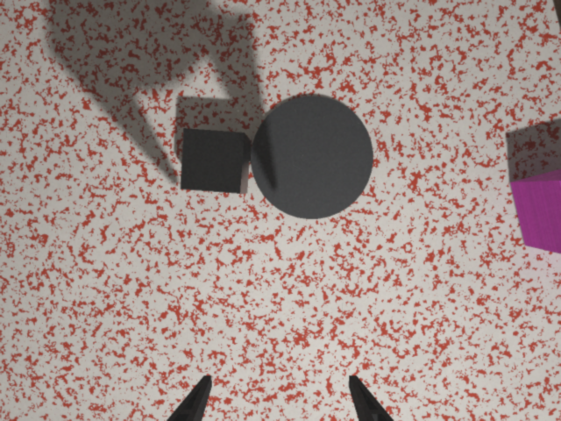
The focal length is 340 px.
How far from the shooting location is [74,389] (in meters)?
0.290

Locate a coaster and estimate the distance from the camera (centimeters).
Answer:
[312,157], 27.0 centimeters

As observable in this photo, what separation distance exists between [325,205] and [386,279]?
7.8 centimetres

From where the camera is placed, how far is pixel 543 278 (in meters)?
0.275

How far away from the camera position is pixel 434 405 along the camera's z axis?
283 mm

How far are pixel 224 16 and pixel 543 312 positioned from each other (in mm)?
347

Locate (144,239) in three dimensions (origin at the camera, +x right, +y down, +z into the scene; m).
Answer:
(-0.112, 0.023, 0.282)

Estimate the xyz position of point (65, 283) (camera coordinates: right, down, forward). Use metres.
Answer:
(-0.179, 0.061, 0.286)

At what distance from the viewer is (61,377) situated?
0.952ft

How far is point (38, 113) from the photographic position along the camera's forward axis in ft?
0.912

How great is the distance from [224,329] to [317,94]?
8.06 inches

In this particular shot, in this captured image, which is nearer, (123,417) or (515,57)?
(515,57)

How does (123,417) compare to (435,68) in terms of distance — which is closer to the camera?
(435,68)

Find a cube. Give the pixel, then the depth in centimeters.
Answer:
(215, 160), 23.5 centimeters

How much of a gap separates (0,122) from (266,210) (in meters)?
0.228

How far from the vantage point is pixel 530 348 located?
279 millimetres

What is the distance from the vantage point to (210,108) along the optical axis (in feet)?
0.900

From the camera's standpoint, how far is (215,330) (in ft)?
0.933
